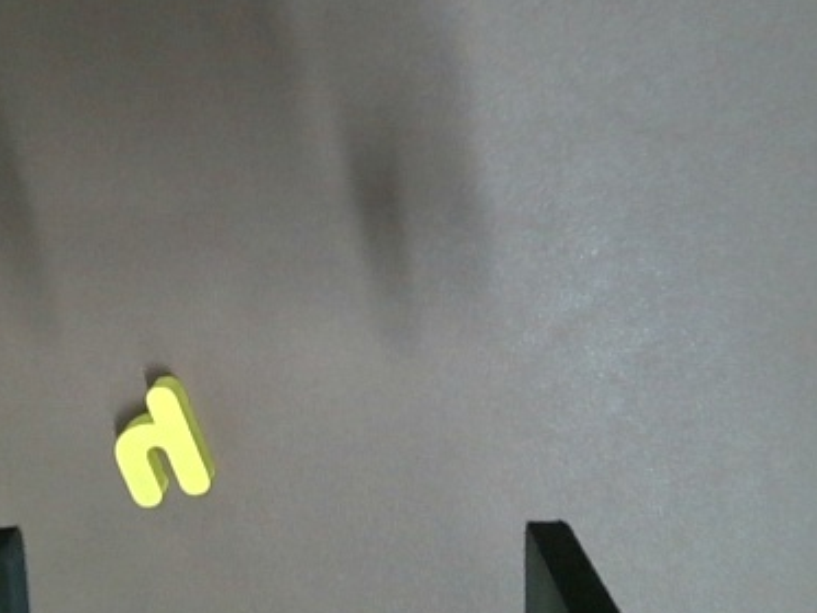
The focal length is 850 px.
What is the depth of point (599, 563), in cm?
23.9
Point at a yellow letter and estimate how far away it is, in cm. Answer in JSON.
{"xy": [165, 430], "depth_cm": 22.7}
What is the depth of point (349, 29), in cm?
20.5
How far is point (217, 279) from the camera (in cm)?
22.3
